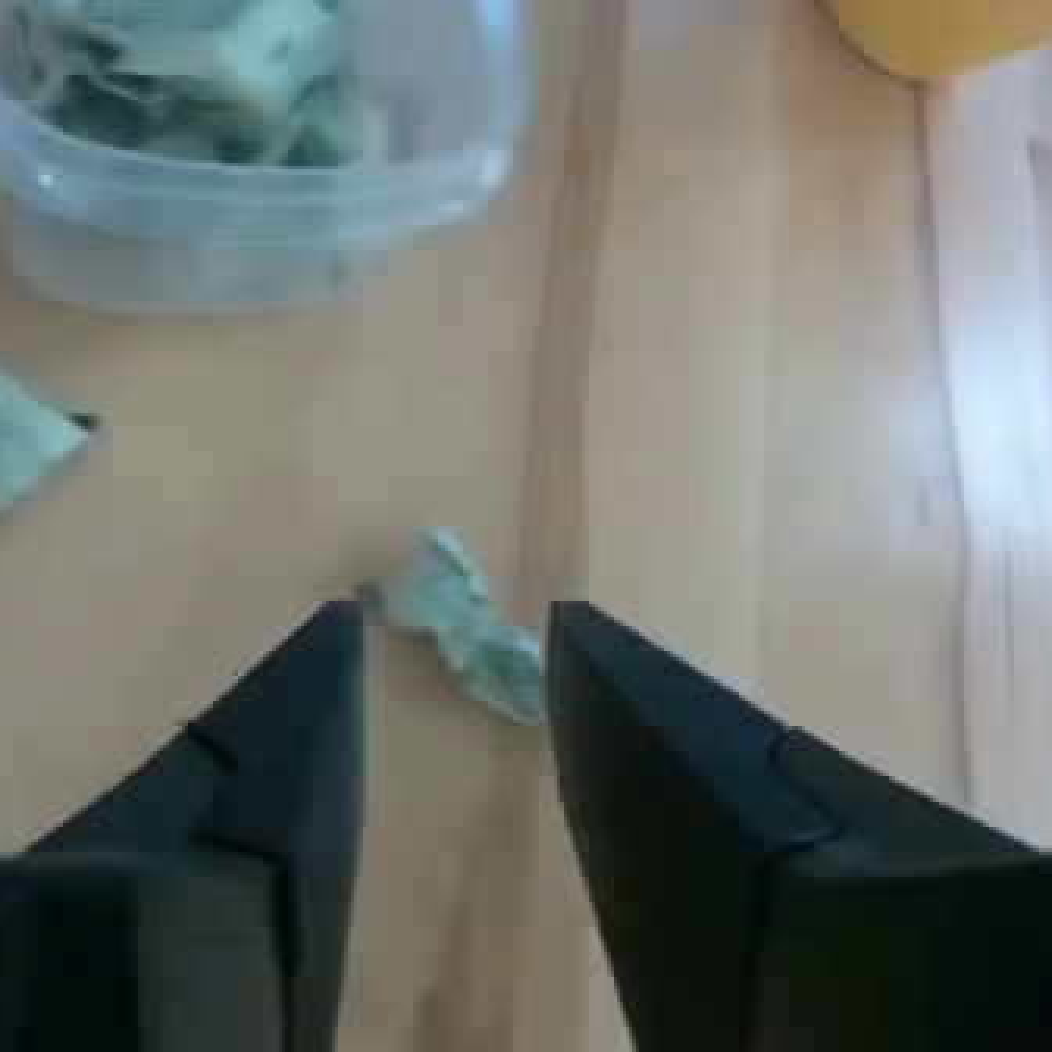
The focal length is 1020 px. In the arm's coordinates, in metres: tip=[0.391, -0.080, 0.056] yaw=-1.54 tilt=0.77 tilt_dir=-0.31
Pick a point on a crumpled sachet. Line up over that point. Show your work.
Crumpled sachet: pixel (461, 621)
Going straight down, the gripper lands at: (317, 731)
Gap right in the image ≈ 0.021 m
Gap up in the image ≈ 0.017 m
Image right, in the arm's axes = (cos(yaw), sin(yaw)) = (cos(-1.54), sin(-1.54)) = (0.031, -1.000)
Image up, in the arm's axes = (-sin(yaw), cos(yaw)) = (1.000, 0.031)
Move = gap right × image right + gap up × image up = 0.021 × (0.031, -1.000) + 0.017 × (1.000, 0.031) = (0.018, -0.020) m
Goal = tip + move = (0.391, -0.080) + (0.018, -0.020) = (0.409, -0.100) m
Length of the move = √(0.018² + (-0.020)²) = 0.027 m
Lined up before the move (within 0.02 m)? 0.027 ≥ 0.02, so no
